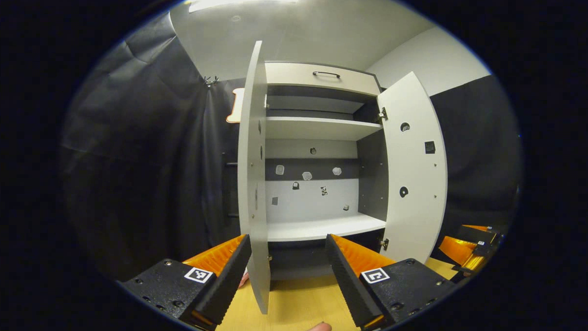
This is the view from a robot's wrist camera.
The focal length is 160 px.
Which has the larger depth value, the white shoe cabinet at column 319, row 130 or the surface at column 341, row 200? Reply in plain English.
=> Of the white shoe cabinet at column 319, row 130 and the surface at column 341, row 200, the one sitting further away is the surface at column 341, row 200.
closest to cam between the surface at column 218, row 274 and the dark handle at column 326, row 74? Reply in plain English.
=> Between the dark handle at column 326, row 74 and the surface at column 218, row 274, the nearer to the camera turns out to be the surface at column 218, row 274.
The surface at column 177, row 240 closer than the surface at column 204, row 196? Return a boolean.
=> true
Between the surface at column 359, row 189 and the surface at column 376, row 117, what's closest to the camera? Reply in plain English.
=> Depth-wise, of the surface at column 359, row 189 and the surface at column 376, row 117, the nearer is the surface at column 376, row 117.
